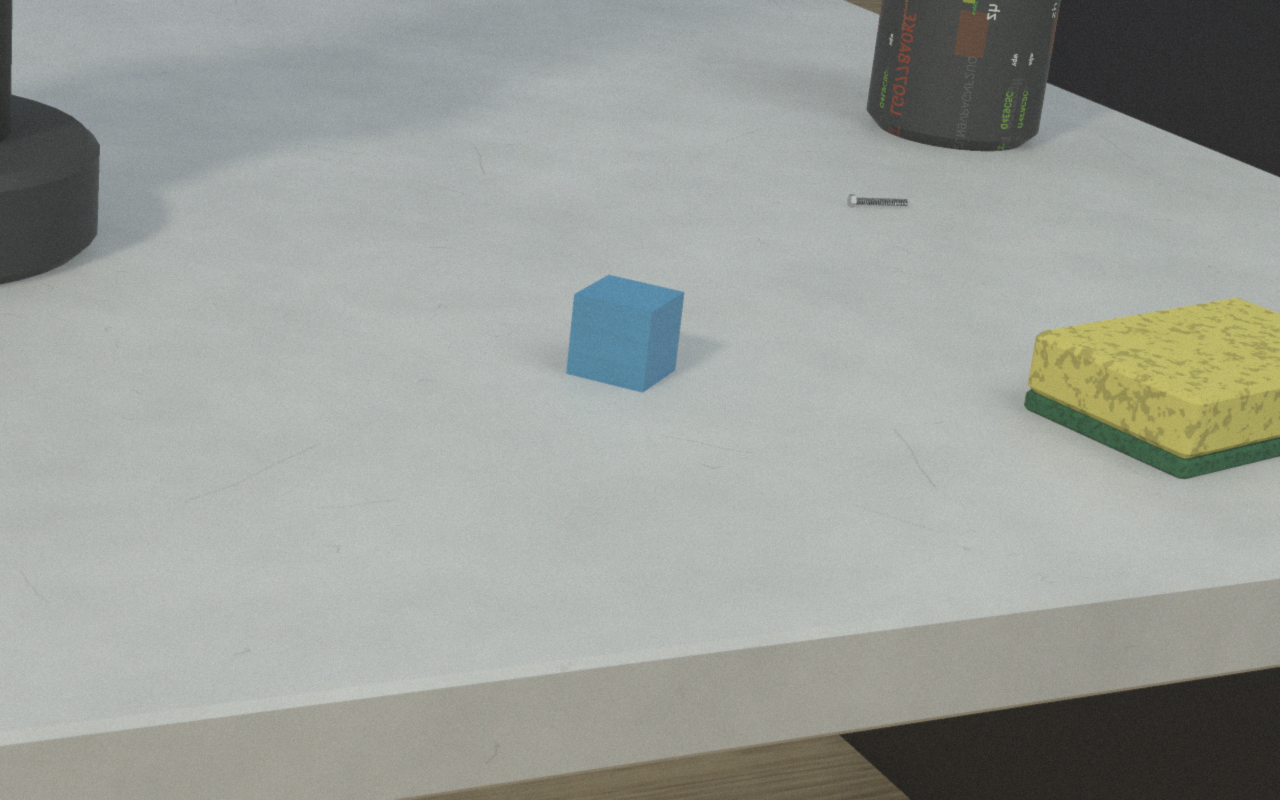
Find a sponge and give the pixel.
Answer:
(1167,385)

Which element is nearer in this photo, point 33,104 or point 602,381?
point 602,381

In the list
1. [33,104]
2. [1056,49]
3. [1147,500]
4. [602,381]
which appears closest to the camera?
[1147,500]

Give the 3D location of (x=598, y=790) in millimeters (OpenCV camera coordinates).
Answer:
(-33, 312, 1869)

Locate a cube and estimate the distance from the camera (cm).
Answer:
[624, 333], 68.8 cm

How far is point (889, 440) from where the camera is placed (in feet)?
2.21

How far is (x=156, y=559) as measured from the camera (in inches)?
21.56

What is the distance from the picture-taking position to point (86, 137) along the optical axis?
760mm

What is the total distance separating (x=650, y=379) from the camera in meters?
0.69

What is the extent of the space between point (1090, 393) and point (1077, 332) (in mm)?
25

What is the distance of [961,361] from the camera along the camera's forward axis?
2.462ft

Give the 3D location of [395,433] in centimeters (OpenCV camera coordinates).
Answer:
(-6.7, 0.9, 63.9)

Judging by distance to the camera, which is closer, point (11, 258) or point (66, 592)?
point (66, 592)

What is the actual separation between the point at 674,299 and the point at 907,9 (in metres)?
0.36

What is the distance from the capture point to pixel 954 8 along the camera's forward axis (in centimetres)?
100.4

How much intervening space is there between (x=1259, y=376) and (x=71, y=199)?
367 mm

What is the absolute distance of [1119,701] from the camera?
5.446 ft

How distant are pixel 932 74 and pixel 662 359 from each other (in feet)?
1.19

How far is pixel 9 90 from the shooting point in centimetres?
74.7
